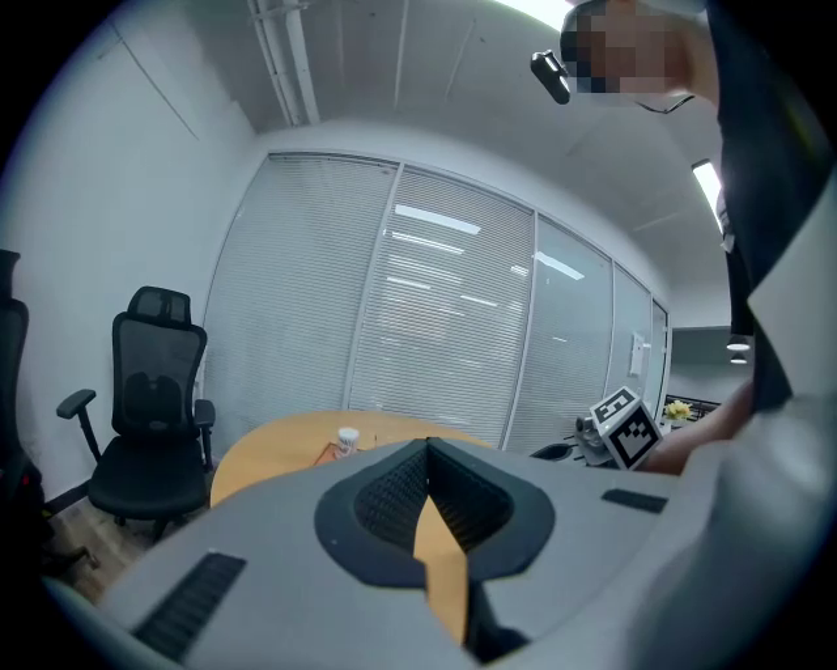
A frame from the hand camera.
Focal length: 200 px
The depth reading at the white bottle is 0.434m.
